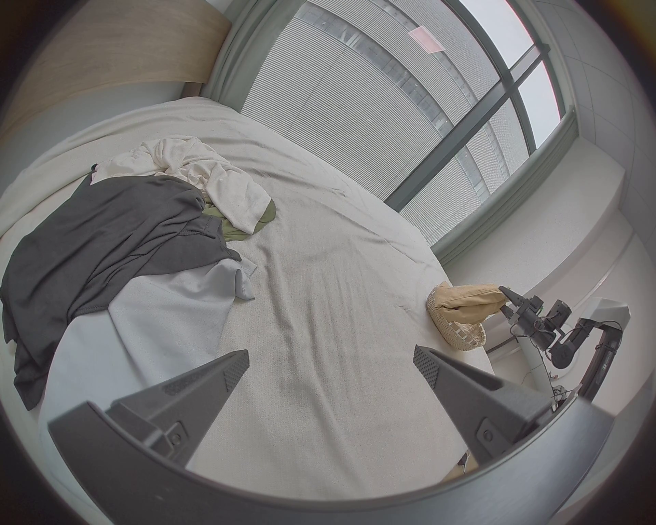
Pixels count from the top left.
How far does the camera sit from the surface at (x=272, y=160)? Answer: Approximately 547 mm.
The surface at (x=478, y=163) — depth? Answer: The camera is 1125 mm from the surface at (x=478, y=163).
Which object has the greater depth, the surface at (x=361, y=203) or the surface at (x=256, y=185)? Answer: I'd go with the surface at (x=361, y=203).
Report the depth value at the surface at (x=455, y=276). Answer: The surface at (x=455, y=276) sits about 1734 mm away.
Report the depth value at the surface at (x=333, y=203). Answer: Estimated at 607 mm.
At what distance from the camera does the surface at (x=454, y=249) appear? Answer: It's about 1640 mm away.
